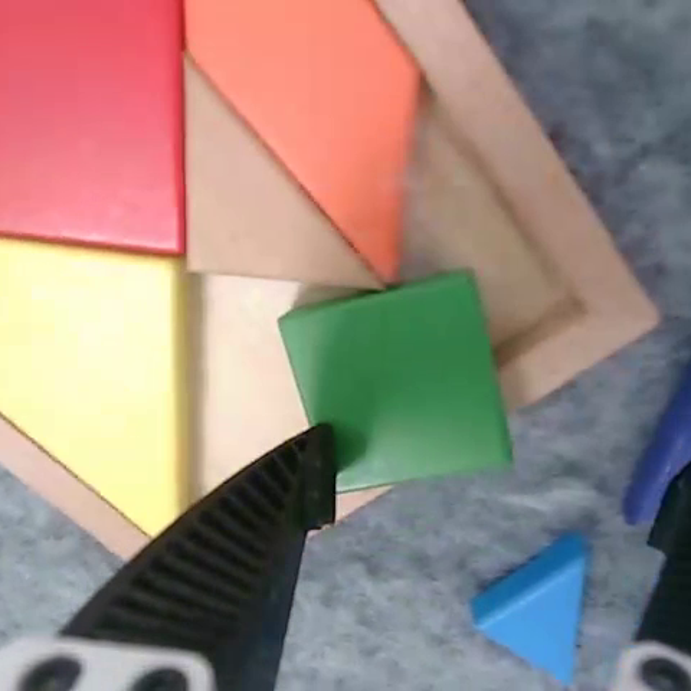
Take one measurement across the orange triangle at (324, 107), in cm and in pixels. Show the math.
Physical size ≈ 2.5 cm
Edges: (272, 153), (399, 43)
Apparent size = √((399 − 272)² + (153 − 43)²) = 168 px
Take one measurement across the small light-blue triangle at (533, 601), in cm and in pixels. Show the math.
Physical size ≈ 2.4 cm
Edges: (479, 593), (582, 609)
Apparent size = √((582 − 479)² + (609 − 593)²) = 104 px
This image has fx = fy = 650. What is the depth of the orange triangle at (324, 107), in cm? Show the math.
Distance from the camera = focal length × physical size ÷ apparent size = 650 × 2.5 ÷ 168 = 9.7 cm
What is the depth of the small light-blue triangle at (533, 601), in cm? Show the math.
Distance from the camera = focal length × physical size ÷ apparent size = 650 × 2.4 ÷ 104 = 15.0 cm
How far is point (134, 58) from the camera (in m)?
0.098
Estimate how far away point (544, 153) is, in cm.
10.6
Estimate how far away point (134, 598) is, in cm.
8.3
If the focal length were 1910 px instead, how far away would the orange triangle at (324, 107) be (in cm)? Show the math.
Distance from the camera = focal length × physical size ÷ apparent size = 1910 × 2.5 ÷ 168 = 28.4 cm
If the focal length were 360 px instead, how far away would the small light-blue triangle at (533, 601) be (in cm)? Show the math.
Distance from the camera = focal length × physical size ÷ apparent size = 360 × 2.4 ÷ 104 = 8.3 cm
